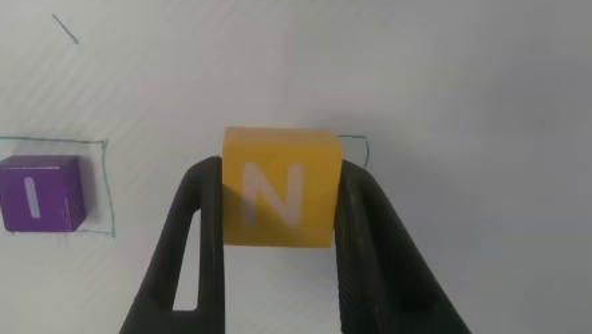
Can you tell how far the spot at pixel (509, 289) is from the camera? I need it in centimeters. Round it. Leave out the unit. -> 21
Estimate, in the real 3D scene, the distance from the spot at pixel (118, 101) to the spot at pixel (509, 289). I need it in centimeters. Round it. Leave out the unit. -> 19
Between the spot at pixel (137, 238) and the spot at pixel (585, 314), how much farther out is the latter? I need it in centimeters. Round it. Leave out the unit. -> 3
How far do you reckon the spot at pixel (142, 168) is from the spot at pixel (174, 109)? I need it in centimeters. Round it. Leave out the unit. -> 3
